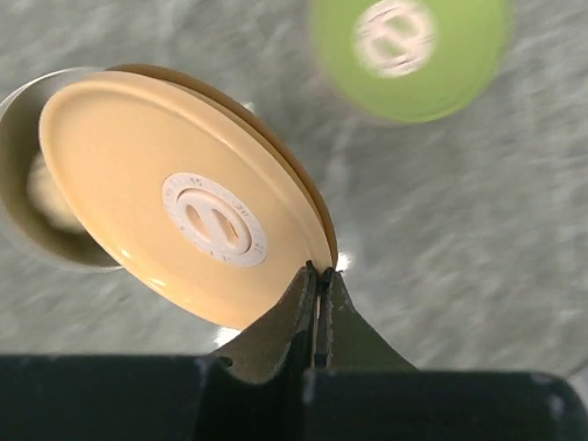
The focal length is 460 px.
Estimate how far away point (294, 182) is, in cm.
12.6
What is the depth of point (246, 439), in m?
0.049
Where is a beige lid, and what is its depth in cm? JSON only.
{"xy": [181, 193], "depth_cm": 13.9}
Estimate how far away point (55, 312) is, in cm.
33.2
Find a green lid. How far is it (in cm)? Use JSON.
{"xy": [411, 23], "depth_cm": 26.2}
